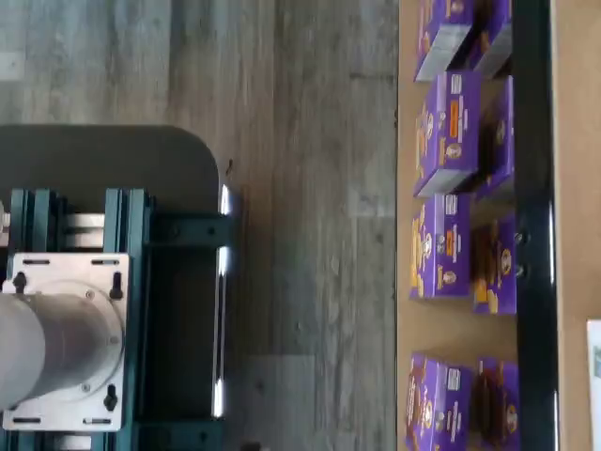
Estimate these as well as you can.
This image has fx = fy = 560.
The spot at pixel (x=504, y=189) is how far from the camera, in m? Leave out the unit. 0.831
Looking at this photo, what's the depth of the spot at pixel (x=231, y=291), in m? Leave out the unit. 1.006
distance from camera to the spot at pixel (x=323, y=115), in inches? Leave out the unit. 41.2
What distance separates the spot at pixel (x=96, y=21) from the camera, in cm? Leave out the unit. 107.8
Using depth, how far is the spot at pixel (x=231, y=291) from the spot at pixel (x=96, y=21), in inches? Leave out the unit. 22.6
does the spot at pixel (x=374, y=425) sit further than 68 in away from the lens no
